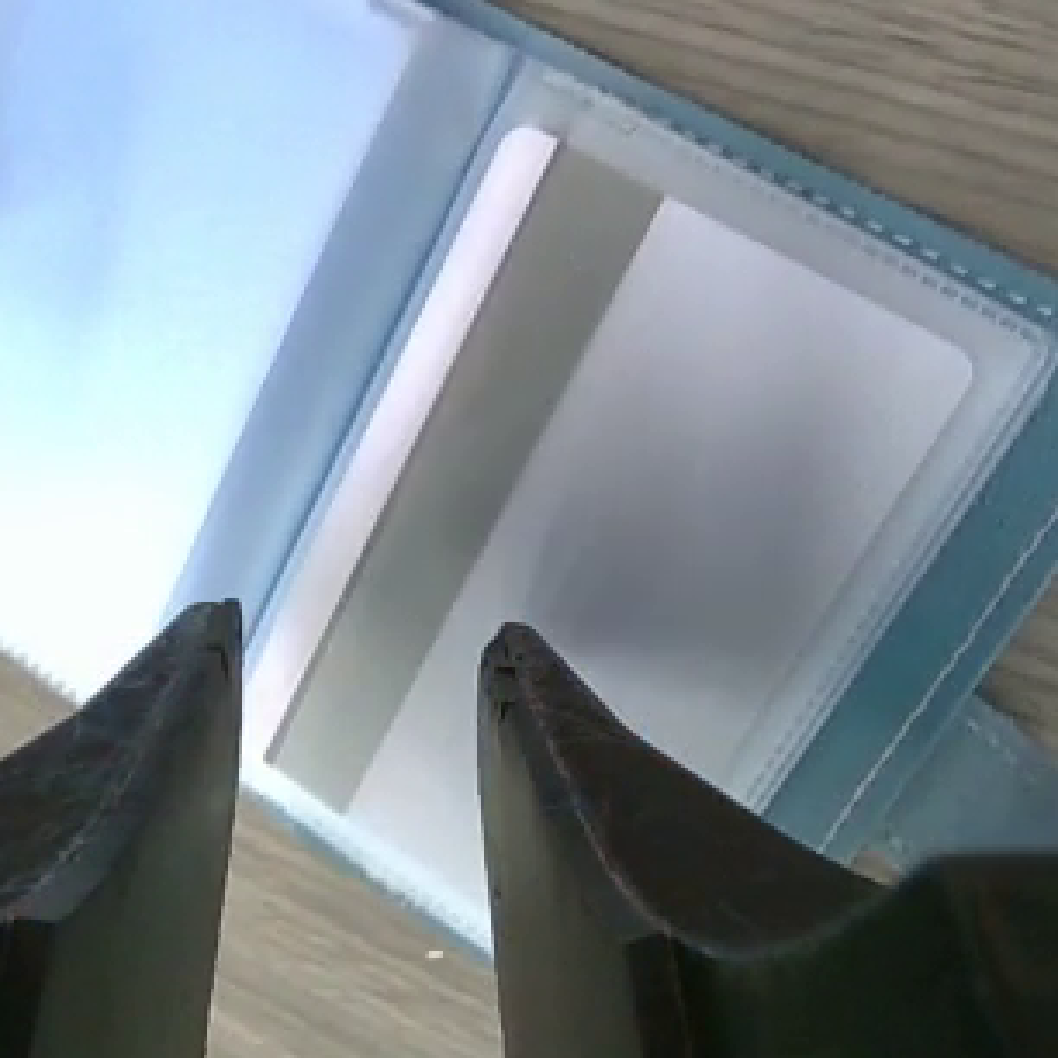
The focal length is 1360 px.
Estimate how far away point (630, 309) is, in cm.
14.4
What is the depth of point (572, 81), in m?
0.146
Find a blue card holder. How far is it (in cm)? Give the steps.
Position in the image: (209, 309)
Edge pixels: (253, 710), (578, 49)
Apparent size = √((578 − 253)² + (710 − 49)²) = 737 px
True size ≈ 8.9 cm
Depth = focal length × true size ÷ apparent size = 1360 × 8.9 ÷ 737 = 16.4 cm
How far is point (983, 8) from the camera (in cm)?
13.1
